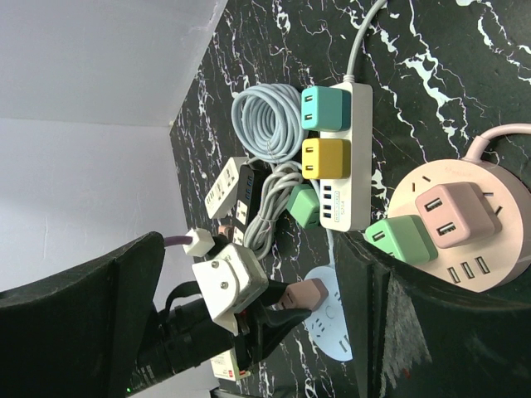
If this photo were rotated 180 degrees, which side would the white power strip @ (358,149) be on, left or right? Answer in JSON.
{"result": "left"}

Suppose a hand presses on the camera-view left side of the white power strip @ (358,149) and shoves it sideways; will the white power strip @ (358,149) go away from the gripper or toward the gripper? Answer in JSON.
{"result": "away from the gripper"}

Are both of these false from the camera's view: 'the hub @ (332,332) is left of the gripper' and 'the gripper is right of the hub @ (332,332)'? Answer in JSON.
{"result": "yes"}

